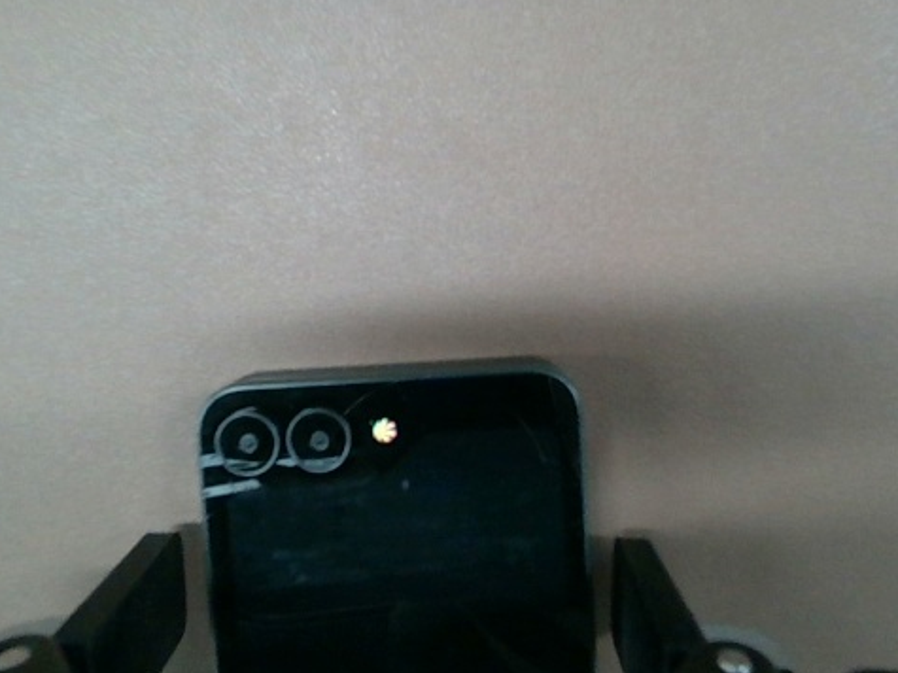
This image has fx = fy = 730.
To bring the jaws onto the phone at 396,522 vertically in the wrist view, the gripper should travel 2cm up.
